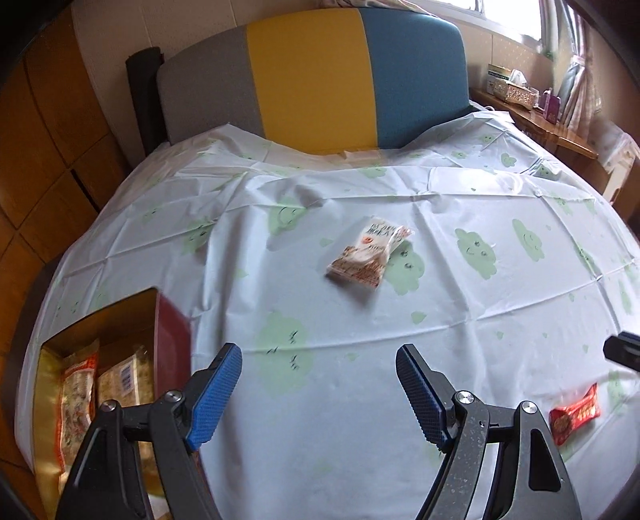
Measured from the camera, the spot at pixel column 467, row 232 is 9.3 inches away.
The distance between the lens and the spot at pixel column 435, row 415 is 2.7 inches.
The distance between the camera and the spot at pixel column 251, row 154 comes out to 22.2 inches.
Between the spot at pixel column 467, row 232 and the spot at pixel column 251, row 154, the distance is 21.5 inches.
The spot at pixel column 429, row 143 has a depth from the camera of 25.5 inches.
The range from the camera to the spot at pixel column 374, row 422 is 5.7 inches.
The distance between the lens and the spot at pixel column 465, row 152 is 21.6 inches.
